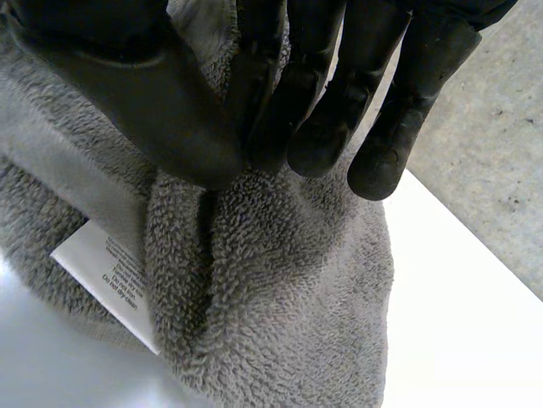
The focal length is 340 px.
Give the 3D distance separating the surface at (540,104) and the surface at (433,382). (in cm) 41.0cm
Give the 3D distance separating the surface at (431,363) and the surface at (538,267). (in cm) 30.1cm
Give the 3D distance separating the surface at (483,277) and the surface at (538,205). (in cm) 14.1cm
Guess how far the surface at (431,363) is from the lens. (in cm) 32.7cm
The surface at (483,277) is how far from the camera? (in cm) 45.8cm
